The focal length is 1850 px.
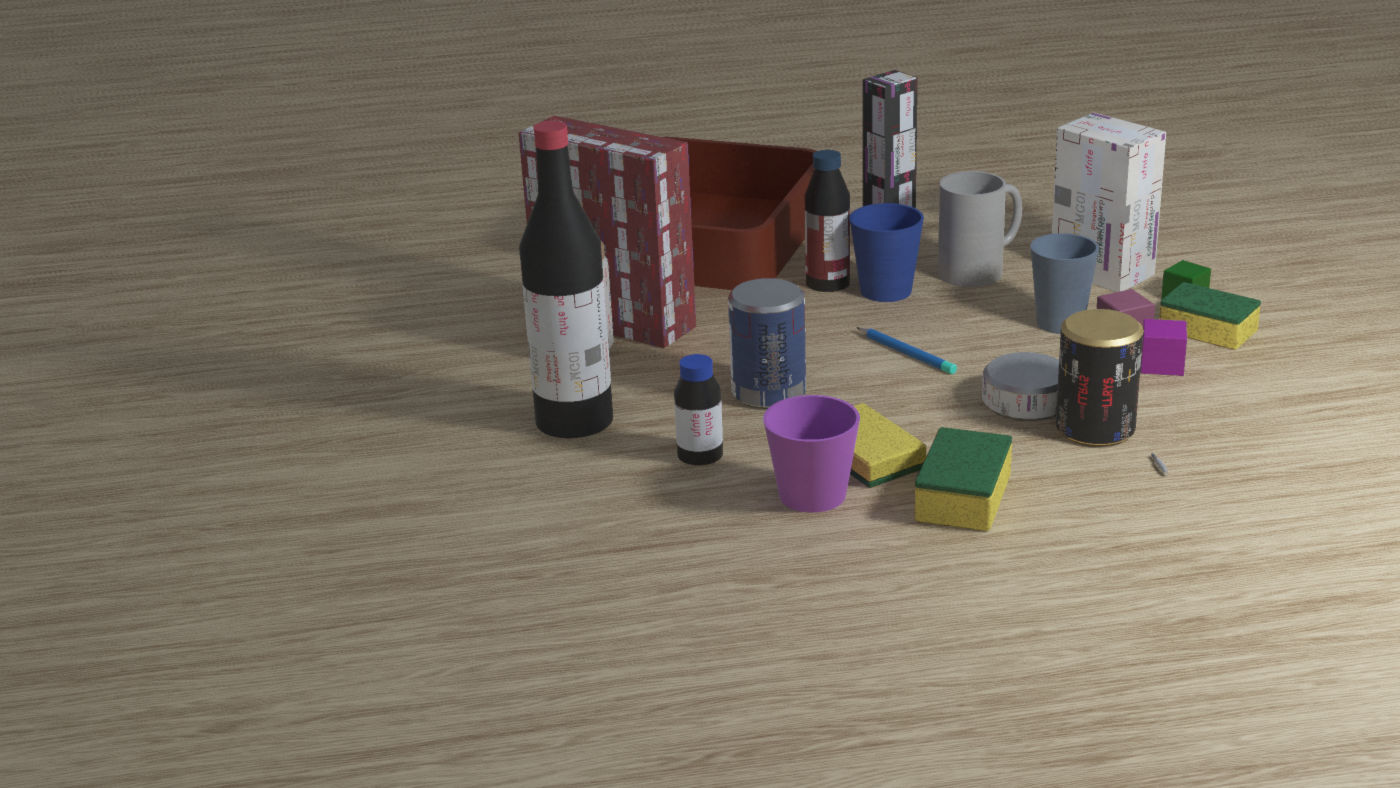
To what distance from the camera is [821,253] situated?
2.02 metres

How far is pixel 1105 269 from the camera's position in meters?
2.01

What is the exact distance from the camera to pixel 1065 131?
6.520 feet

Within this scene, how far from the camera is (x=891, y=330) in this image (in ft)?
6.41

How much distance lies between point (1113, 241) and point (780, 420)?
1.751 ft

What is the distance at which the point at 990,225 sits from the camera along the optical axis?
2.01 meters

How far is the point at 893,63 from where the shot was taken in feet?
9.00

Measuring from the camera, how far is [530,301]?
5.653 ft

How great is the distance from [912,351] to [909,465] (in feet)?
0.77

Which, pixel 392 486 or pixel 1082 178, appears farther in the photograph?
pixel 1082 178

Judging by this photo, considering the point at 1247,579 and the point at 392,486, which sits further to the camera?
the point at 392,486

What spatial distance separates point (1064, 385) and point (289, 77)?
152.6 cm

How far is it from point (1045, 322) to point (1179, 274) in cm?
16.0

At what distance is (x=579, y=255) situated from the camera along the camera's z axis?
169.3cm

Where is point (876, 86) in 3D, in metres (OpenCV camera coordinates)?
(0.194, -0.337, 2.033)

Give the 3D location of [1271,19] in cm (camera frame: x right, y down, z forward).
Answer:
(88.1, -57.7, 285.6)

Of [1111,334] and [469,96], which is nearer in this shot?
[1111,334]
